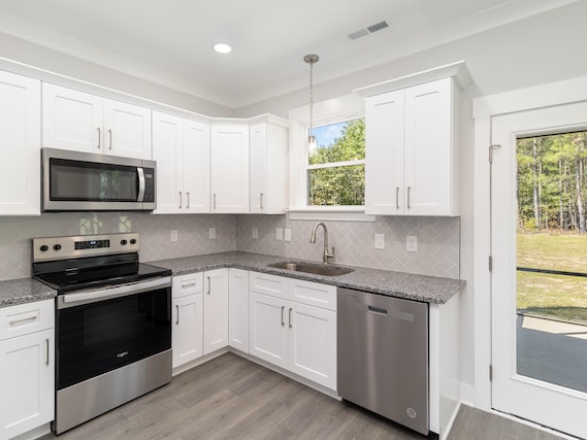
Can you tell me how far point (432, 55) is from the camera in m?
2.55

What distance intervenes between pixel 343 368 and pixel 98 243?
2262 mm

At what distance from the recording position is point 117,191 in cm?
249

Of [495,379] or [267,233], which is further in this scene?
[267,233]

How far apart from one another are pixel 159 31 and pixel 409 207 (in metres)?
2.37

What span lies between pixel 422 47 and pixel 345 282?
1981 mm

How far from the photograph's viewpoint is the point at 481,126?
7.64 ft

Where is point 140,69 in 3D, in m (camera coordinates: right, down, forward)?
(-1.48, -1.45, 2.99)

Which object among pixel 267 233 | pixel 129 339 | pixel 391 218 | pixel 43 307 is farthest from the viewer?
pixel 267 233

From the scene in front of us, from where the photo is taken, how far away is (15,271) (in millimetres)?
2276

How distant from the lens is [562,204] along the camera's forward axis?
6.98ft

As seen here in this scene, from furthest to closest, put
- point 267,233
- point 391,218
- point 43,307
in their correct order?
point 267,233 → point 391,218 → point 43,307

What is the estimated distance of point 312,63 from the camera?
2.97 metres

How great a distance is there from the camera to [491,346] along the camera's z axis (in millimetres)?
2315

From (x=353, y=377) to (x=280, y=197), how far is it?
6.14 feet

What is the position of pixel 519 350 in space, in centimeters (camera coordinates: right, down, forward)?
(157, 92, 225)

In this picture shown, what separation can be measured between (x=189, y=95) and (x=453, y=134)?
2.72m

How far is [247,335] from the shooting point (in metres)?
2.96

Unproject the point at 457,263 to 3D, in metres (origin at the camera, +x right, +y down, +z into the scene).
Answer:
(1.24, 0.33, 2.42)

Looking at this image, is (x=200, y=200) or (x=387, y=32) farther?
(x=200, y=200)

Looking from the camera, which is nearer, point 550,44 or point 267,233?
point 550,44

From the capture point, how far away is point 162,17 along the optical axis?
2271 mm

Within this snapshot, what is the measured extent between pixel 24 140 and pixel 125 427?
2030 mm
